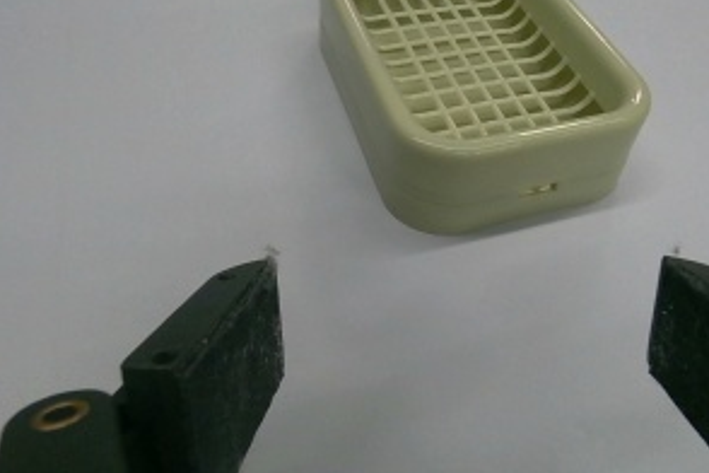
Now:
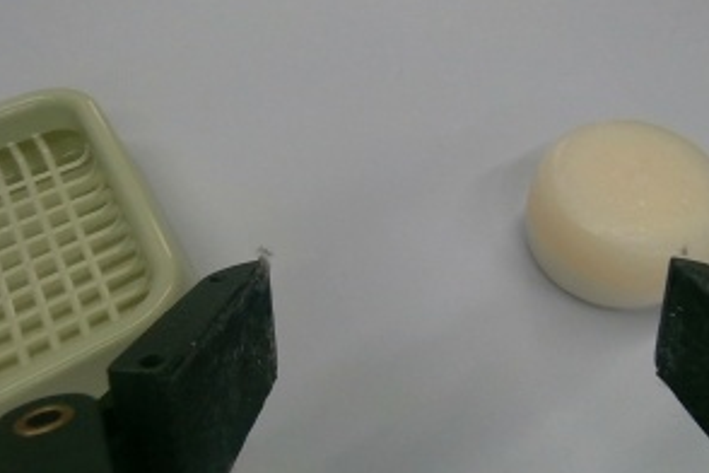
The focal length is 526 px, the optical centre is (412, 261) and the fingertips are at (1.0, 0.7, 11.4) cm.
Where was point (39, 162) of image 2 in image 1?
out of view
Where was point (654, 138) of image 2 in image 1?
out of view
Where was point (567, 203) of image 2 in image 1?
out of view
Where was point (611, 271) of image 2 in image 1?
out of view
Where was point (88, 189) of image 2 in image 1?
[502, 26]
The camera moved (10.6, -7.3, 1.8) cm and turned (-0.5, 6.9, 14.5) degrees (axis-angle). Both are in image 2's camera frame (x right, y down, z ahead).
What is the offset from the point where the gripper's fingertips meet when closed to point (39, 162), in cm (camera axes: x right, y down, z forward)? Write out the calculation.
Match in image 1: out of view, so can't triangulate
Estimated depth ≈ 20.4 cm
Right of the camera ≈ -14.7 cm
Down from the camera ≈ -3.9 cm
From the fingertips = (right, down, depth) − fingertips = (-14.7, -3.9, 20.4) − (1.0, 0.7, 11.4) = (-15.7, -4.6, 9.0) cm
Between the fingers? no
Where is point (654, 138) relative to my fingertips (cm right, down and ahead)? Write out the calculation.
Match in image 1: out of view, so can't triangulate
Estimated depth ≈ 18.3 cm
Right of the camera = (x − centre x) × depth / focal length = (654 − 412) × 18.3 / 526 = 8.4 cm
Down from the camera = (y − centre y) × depth / focal length = (138 − 261) × 18.3 / 526 = -4.3 cm
From the fingertips = (right, down, depth) − fingertips = (8.4, -4.3, 18.3) − (1.0, 0.7, 11.4) = (7.4, -5.0, 6.9) cm
Between the fingers? no
